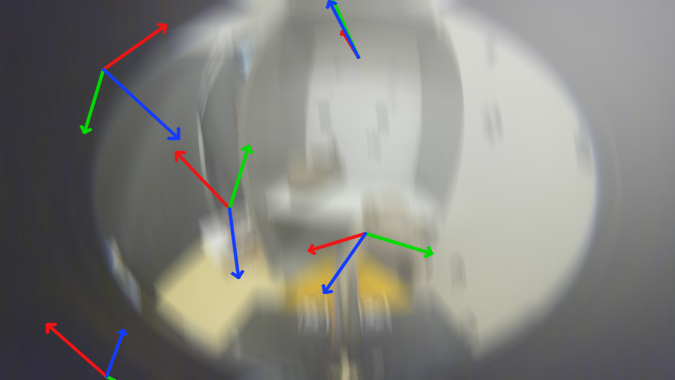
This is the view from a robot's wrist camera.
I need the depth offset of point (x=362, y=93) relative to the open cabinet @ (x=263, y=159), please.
13.6 centimeters
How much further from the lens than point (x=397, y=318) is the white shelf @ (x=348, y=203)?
28.7 centimeters
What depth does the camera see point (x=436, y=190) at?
34.4 centimeters
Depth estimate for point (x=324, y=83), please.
42.5 centimeters
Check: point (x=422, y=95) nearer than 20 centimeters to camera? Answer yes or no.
no
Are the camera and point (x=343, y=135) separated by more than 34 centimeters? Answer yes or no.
yes
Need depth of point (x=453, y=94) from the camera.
23.1 centimeters
